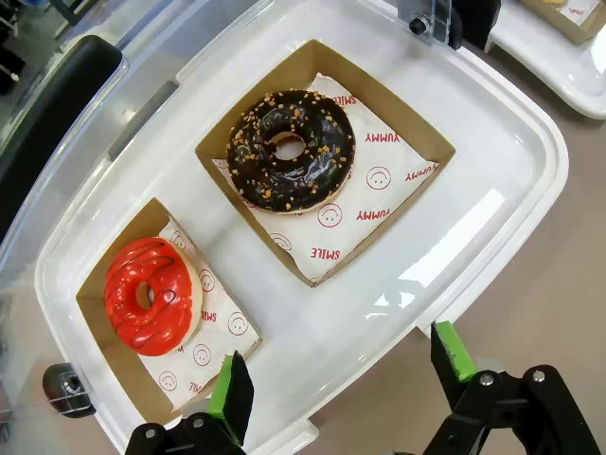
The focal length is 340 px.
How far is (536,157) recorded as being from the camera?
208mm

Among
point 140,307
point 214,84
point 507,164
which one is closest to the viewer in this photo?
point 507,164

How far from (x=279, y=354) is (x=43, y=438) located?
381 millimetres

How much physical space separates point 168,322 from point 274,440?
4.56 inches

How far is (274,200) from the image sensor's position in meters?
0.230

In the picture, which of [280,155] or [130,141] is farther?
[130,141]

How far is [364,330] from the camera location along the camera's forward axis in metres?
0.230

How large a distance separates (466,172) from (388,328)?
0.407ft

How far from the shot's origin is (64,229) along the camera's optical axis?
30.0 cm

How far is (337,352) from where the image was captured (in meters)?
0.232

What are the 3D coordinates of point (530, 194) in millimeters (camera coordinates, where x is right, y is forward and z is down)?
(164, 208, -27)

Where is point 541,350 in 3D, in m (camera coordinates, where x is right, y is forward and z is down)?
(0.180, 0.204, 0.089)

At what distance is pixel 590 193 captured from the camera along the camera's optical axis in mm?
206

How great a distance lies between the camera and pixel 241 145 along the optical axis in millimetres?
238

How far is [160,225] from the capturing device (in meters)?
0.264

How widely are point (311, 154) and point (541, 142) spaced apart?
6.67 inches

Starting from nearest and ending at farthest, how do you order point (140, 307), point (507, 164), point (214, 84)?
1. point (507, 164)
2. point (140, 307)
3. point (214, 84)

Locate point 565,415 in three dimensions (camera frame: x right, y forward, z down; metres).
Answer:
(0.077, 0.068, 0.053)

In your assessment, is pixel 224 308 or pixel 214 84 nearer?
pixel 224 308

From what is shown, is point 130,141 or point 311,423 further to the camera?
point 130,141

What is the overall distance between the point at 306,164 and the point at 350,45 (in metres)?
0.124

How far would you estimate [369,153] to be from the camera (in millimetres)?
247

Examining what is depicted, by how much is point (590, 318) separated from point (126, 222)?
15.95 inches
